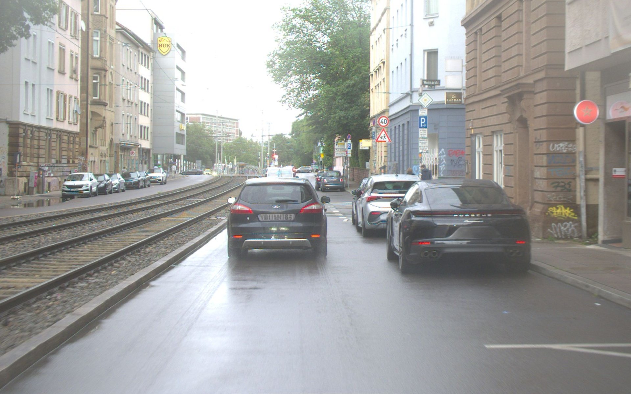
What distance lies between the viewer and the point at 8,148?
6937 cm

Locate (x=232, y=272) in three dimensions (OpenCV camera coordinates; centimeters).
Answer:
(-137, 132, 1903)

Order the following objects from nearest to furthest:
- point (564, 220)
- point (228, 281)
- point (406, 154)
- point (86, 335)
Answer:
1. point (86, 335)
2. point (228, 281)
3. point (564, 220)
4. point (406, 154)

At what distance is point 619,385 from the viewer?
8.08 meters

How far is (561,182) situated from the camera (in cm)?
2592

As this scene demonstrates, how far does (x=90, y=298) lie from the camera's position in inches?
517

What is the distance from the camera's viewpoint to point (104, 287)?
47.4 feet

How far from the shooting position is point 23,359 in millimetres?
8760

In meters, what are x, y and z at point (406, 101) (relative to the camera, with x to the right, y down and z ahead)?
(5.35, -5.25, 65.15)

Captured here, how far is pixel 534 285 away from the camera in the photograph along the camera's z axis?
609 inches

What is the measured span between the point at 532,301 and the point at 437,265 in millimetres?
3037

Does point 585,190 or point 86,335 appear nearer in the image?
point 86,335

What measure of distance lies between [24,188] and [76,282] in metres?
55.7

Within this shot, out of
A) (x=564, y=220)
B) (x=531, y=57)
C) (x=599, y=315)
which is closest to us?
(x=599, y=315)

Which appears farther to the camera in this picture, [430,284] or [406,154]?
[406,154]

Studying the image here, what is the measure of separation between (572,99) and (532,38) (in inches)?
151

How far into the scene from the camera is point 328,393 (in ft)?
25.6

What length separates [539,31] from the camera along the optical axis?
2820cm

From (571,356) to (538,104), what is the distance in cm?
1855

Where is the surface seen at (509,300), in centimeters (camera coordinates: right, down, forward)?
(232, 127, 1337)

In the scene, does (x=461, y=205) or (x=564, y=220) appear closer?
(x=461, y=205)

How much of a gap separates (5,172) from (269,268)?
53490mm

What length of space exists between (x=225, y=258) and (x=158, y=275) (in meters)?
3.78
